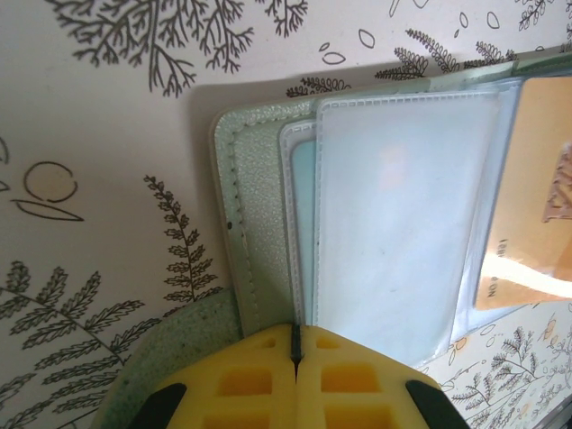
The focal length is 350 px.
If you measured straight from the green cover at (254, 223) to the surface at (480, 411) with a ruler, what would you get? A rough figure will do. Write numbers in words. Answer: Twenty centimetres.
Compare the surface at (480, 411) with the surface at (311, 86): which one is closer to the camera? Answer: The surface at (311, 86).
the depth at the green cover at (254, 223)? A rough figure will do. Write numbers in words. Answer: Eight centimetres.
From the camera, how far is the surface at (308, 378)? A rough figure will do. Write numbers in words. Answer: Seven centimetres.
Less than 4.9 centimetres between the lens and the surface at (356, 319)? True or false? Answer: False.
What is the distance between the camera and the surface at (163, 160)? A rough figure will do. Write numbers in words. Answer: Seven centimetres.
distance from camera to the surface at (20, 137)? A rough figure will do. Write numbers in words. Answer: Six centimetres.
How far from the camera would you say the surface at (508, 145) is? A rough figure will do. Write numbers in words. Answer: Twelve centimetres.
